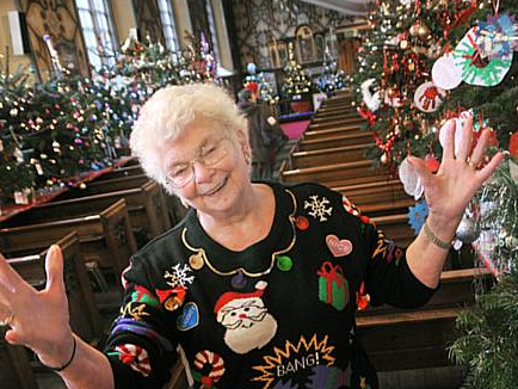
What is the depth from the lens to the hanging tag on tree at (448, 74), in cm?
179.5
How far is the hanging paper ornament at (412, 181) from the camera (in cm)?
175.9
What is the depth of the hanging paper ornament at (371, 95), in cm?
445.3
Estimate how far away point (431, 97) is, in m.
2.56
